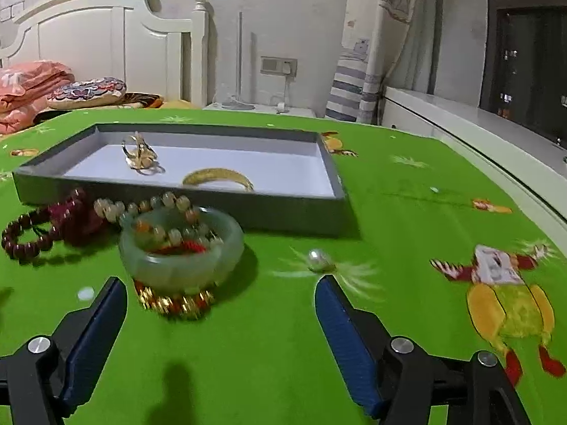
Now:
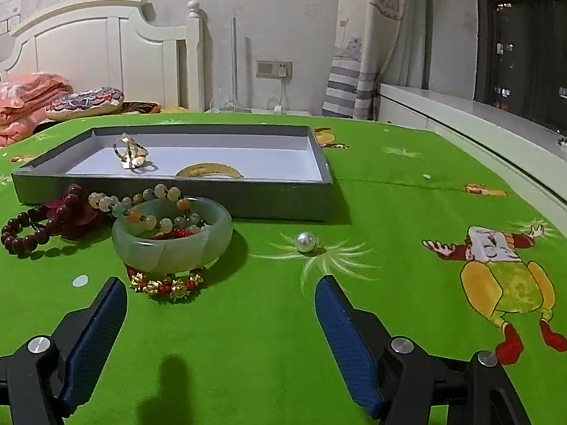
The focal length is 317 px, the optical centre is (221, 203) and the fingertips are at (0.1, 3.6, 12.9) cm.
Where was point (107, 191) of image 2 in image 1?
[112, 195]
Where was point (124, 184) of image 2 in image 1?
[130, 189]
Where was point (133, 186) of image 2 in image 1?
[140, 192]
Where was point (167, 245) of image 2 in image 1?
[177, 263]
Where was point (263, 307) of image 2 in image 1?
[274, 327]
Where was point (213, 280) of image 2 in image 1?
[223, 297]
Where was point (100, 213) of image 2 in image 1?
[106, 221]
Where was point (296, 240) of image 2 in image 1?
[307, 257]
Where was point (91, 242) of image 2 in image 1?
[96, 250]
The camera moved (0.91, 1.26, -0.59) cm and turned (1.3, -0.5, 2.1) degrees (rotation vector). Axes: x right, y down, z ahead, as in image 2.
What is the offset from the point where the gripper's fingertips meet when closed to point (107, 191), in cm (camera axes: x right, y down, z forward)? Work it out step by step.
Match in image 1: (112, 195)
Lens distortion: too large to triangulate
Depth ≈ 24.3 cm
Right of the camera ≈ -9.2 cm
Down from the camera ≈ -1.0 cm
From the fingertips = (right, down, depth) − fingertips = (-9.2, -1.0, 24.3) − (0.1, 3.6, 12.9) = (-9.3, -4.6, 11.4) cm
Would the fingertips close on that exact spot? no
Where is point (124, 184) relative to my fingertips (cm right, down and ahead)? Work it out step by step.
Match in image 1: (130, 189)
Lens distortion: small
With the camera's turn undone = (130, 189) rotated by (-1.3, 0.5, -2.1) degrees = (133, 200)
Parallax in y = 200 − 184 = 16 px
Pixels from centre = 200 − 203 = -3 px
Depth = (focal length × move down − pixels from centre × move ahead) / parallax = (317 × 1.26 − (-3) × (-0.59)) / 16 = (399.42 − 1.77) / 16 = 397.65 / 16 = 24.9 cm
Right of the camera ≈ -7.9 cm
Down from the camera ≈ -1.5 cm
From the fingertips = (right, down, depth) − fingertips = (-7.9, -1.5, 24.9) − (0.1, 3.6, 12.9) = (-8.0, -5.1, 12.0) cm
Would the fingertips close on that exact spot? no
